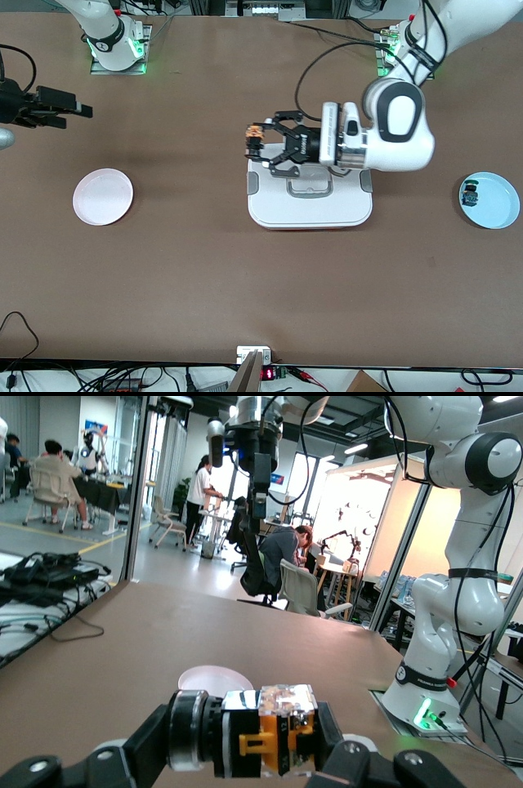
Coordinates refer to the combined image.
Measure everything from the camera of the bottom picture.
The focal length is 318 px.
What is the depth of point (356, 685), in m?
1.003
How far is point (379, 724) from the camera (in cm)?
83.1
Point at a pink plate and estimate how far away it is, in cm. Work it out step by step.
Position in the image: (215, 680)
Edge pixels: (182, 674), (252, 688)
Size in pixels = sqrt((252 - 182)**2 + (688 - 674)**2) = 71 px
Actual size ~ 18.3 cm
Distance = focal length * actual size / size in pixels = 318 * 18.3 / 71 = 82.0 cm
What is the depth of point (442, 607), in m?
0.757
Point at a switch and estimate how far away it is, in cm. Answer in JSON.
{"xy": [266, 731], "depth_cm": 13.2}
